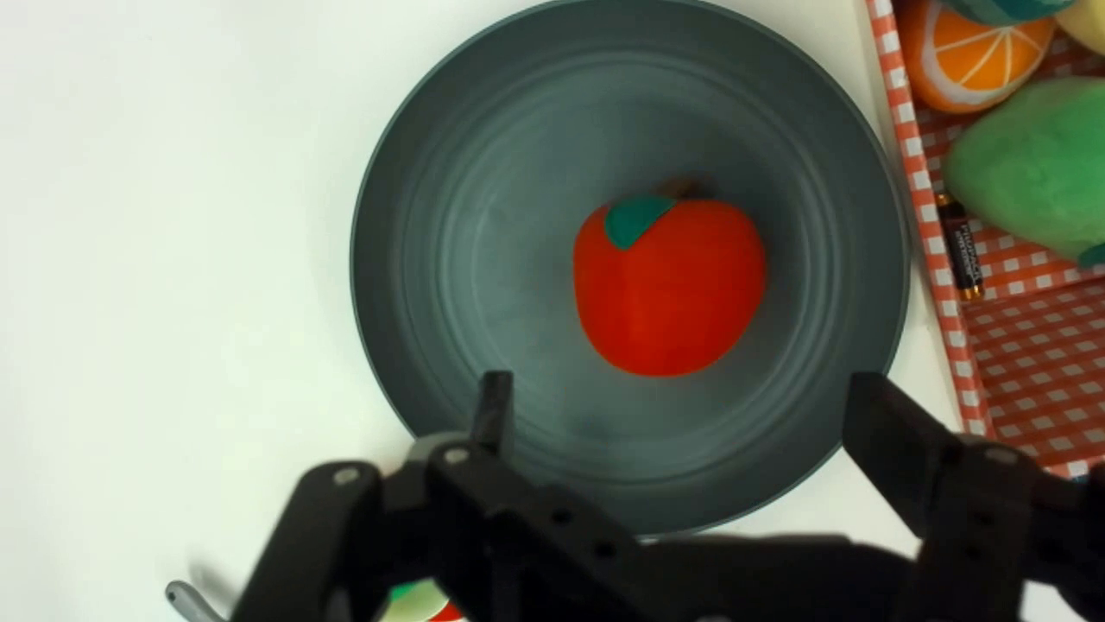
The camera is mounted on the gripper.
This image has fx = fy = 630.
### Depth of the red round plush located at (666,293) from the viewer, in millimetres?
244 millimetres.

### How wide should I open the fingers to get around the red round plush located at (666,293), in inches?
3 inches.

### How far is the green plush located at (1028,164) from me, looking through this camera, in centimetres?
23 centimetres.

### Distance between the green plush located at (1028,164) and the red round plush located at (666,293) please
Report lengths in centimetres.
14 centimetres.

